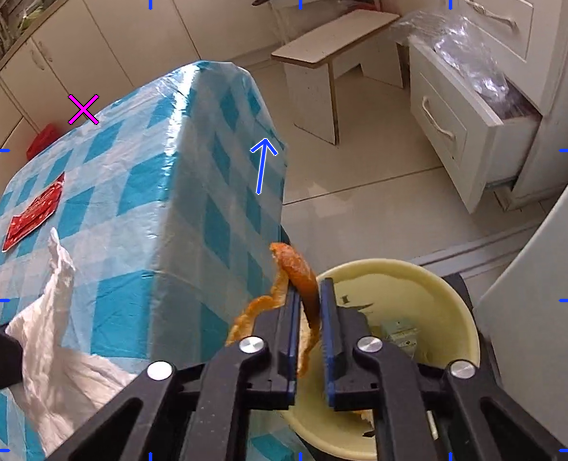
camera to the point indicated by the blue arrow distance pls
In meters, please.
Looks like 0.544 m.
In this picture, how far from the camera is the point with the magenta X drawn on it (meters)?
Its depth is about 1.218 m.
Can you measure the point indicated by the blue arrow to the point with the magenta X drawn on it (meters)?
About 1.326 m apart.
